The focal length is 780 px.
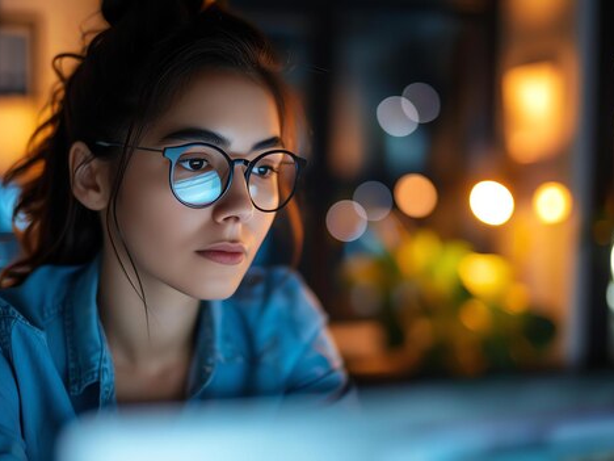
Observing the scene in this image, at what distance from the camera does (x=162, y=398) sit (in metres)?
1.06

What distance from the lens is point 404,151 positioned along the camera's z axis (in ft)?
14.2

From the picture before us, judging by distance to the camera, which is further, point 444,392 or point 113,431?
point 444,392

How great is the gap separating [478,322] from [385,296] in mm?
435

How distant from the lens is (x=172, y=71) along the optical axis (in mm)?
974

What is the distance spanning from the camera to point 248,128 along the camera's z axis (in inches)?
37.9

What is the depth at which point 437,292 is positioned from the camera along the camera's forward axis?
3575 mm

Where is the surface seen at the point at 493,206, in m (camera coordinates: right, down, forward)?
(0.91, -0.12, 3.88)

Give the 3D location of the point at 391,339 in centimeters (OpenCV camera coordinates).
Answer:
(39, 50, 365)

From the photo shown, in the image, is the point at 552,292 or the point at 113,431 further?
the point at 552,292

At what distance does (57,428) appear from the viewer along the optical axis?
0.95 metres

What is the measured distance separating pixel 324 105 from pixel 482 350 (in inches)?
59.1

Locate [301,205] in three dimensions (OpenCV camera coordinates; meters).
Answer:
(-0.01, -0.04, 1.38)

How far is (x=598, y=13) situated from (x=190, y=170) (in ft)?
11.3

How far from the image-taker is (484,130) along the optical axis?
4320mm

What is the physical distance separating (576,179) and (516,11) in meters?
1.03

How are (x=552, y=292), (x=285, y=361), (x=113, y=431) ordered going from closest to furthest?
(x=113, y=431) → (x=285, y=361) → (x=552, y=292)

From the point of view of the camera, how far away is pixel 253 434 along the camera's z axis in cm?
32

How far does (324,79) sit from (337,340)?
137cm

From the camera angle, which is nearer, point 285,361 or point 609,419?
point 609,419

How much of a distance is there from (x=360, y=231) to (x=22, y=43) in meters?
1.91

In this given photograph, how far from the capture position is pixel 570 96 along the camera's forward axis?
3.86 metres

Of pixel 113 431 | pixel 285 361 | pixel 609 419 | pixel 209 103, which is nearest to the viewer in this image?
pixel 113 431
